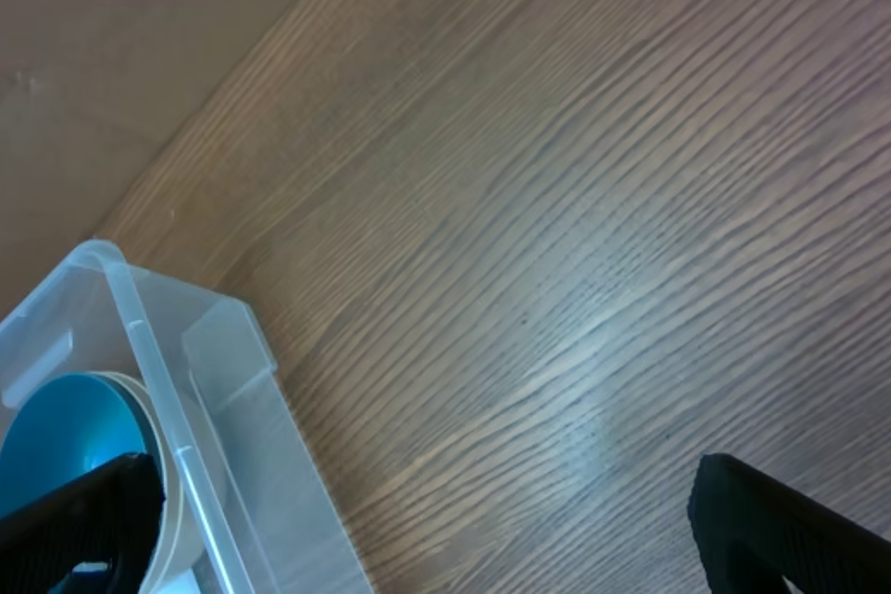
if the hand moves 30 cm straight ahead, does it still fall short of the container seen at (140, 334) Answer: nope
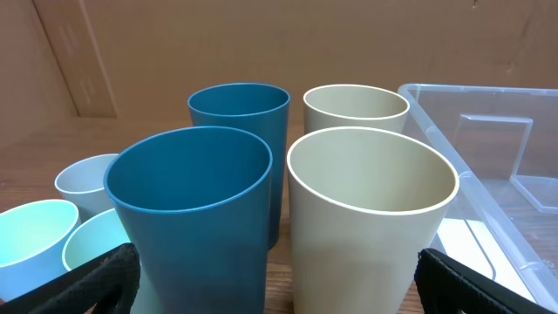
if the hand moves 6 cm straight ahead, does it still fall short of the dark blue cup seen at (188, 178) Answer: yep
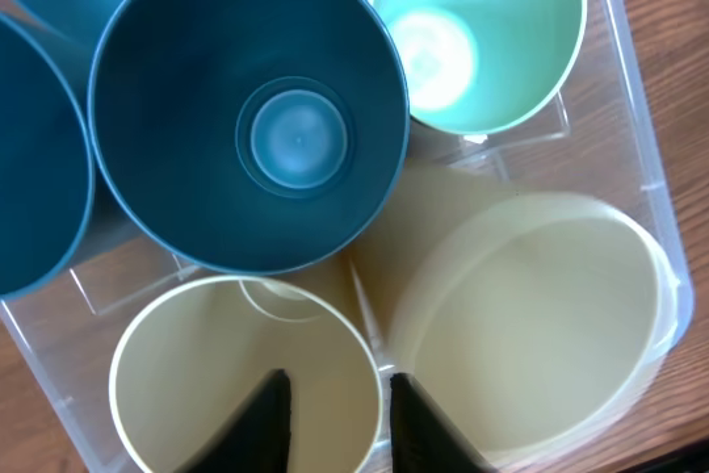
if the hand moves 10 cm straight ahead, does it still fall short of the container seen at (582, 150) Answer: yep
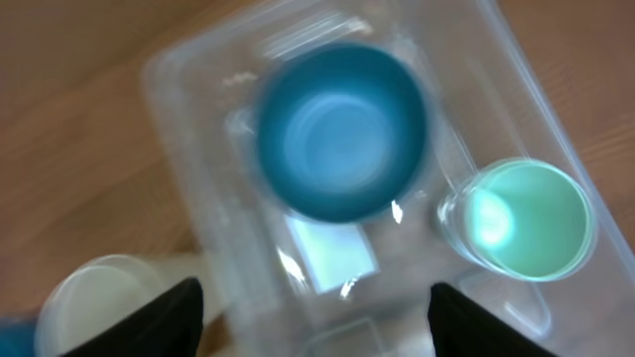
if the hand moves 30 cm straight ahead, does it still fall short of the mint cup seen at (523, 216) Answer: nope
